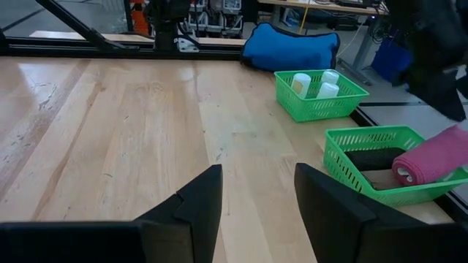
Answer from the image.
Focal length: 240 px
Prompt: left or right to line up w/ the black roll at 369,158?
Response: Right.

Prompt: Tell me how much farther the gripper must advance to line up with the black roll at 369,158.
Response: Roughly 20.5 centimeters.

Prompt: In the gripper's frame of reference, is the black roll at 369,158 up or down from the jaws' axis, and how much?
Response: Down by 9.6 centimeters.

